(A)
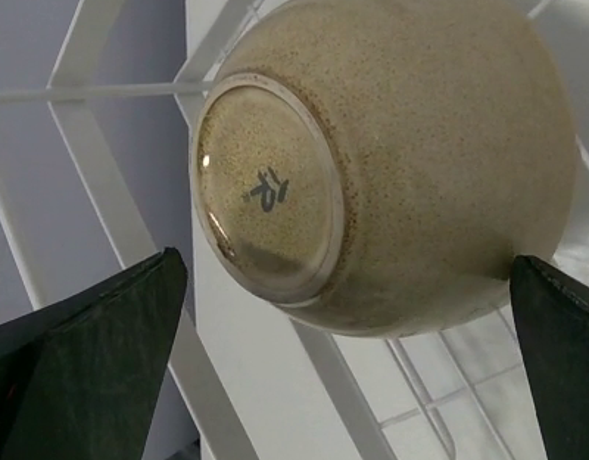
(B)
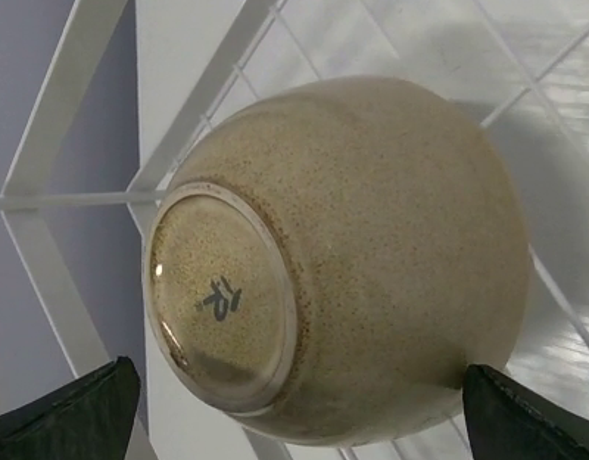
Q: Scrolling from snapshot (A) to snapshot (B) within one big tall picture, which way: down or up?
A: Up.
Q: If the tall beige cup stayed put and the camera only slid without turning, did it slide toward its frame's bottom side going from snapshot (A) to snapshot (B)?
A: No.
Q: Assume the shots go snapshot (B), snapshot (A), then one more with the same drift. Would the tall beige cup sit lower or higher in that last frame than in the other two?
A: Higher.
